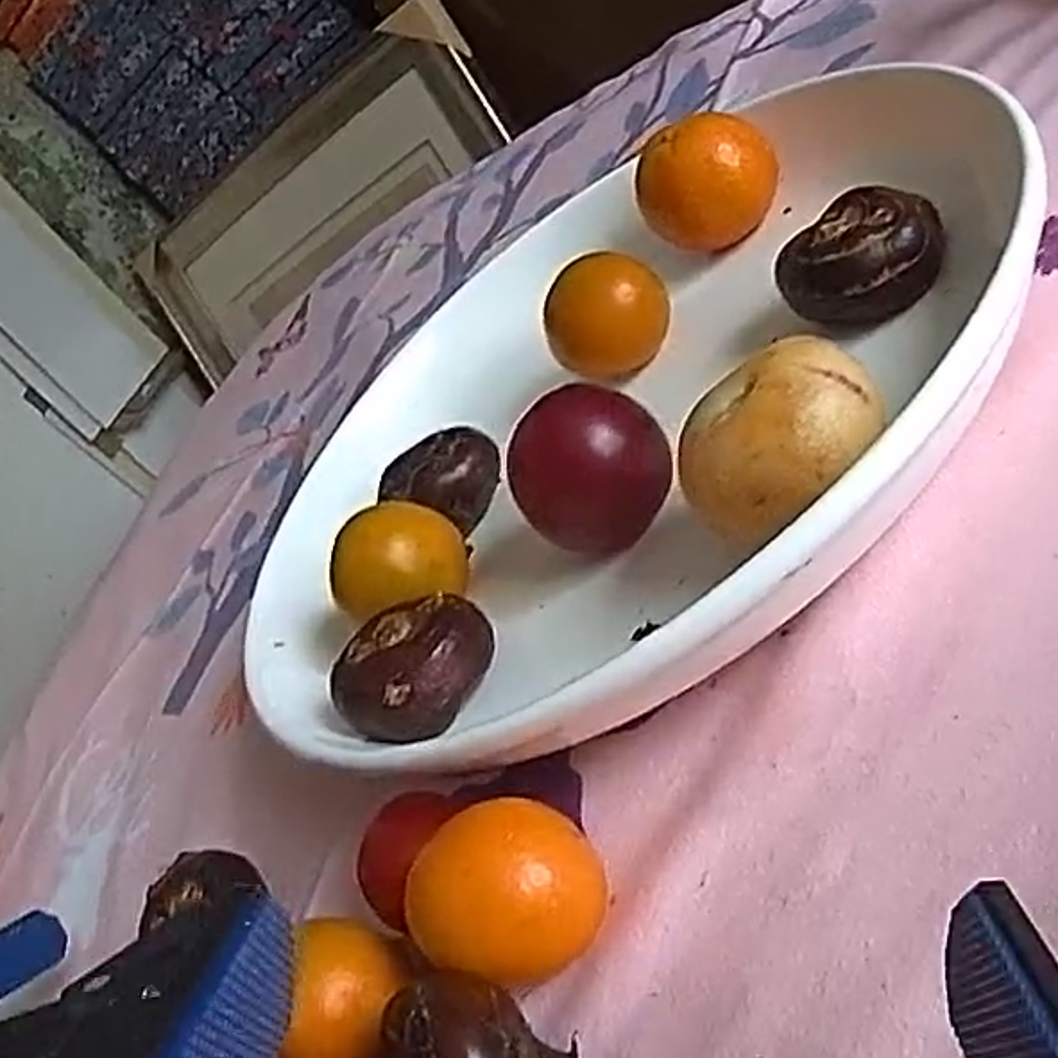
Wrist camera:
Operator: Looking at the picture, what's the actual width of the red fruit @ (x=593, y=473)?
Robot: 39 mm.
